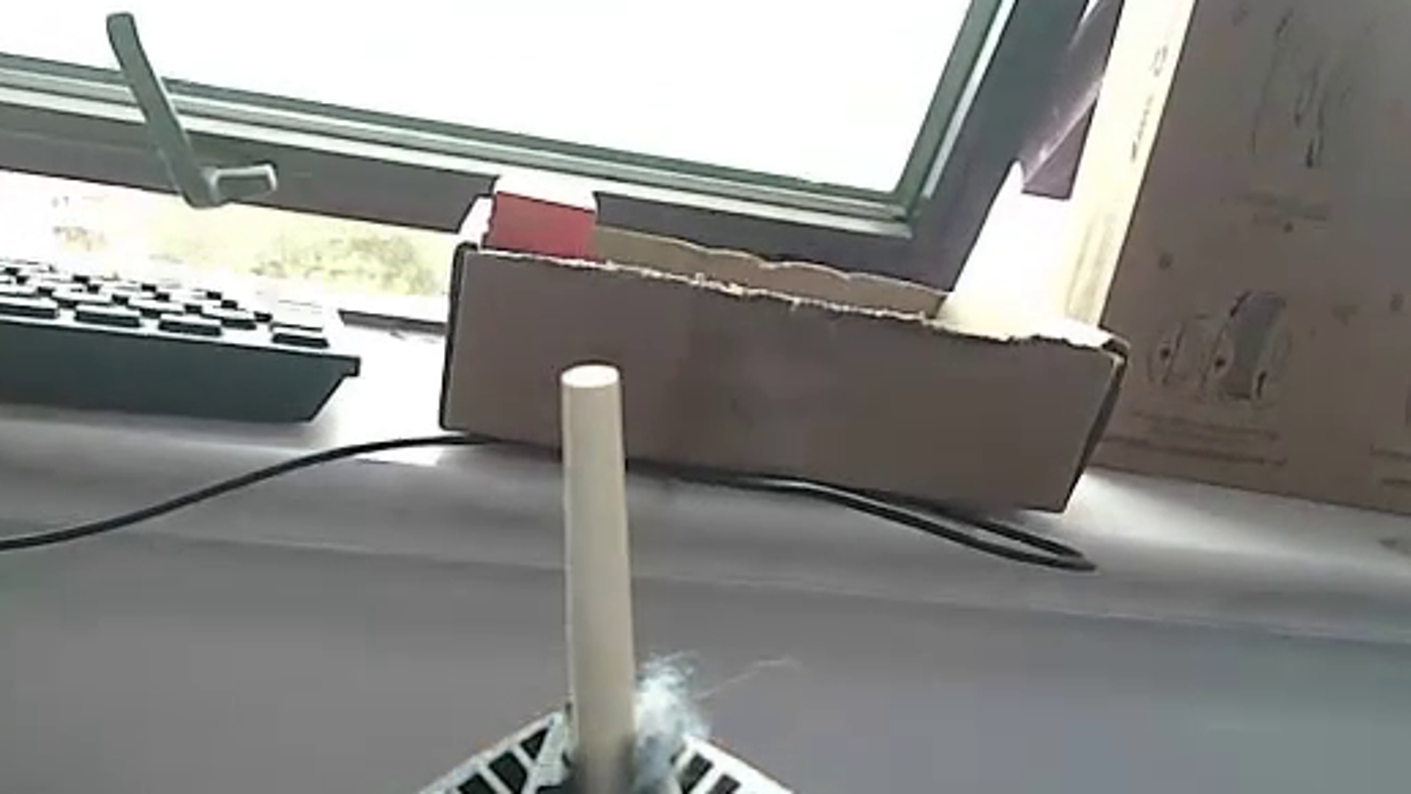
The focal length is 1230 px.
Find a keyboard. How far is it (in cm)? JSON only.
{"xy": [31, 347], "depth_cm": 29.4}
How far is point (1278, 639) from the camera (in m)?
0.434
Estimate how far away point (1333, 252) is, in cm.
43.3
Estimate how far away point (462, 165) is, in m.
0.731
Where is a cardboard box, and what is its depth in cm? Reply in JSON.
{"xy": [779, 372], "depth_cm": 32.9}
